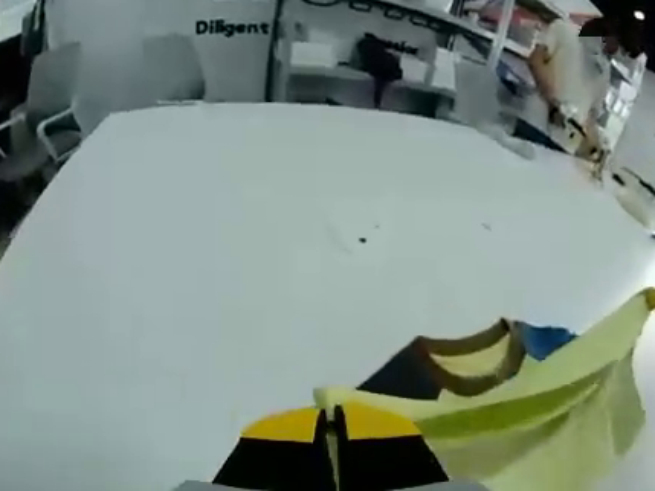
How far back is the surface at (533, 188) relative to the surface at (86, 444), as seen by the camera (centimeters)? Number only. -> 52.0
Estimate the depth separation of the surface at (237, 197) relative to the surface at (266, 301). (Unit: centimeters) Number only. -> 12.7
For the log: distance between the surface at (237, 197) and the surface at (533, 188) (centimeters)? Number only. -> 67.8
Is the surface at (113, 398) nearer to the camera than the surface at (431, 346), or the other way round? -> surface at (113, 398)
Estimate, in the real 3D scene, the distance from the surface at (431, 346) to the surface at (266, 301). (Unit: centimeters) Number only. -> 15.6
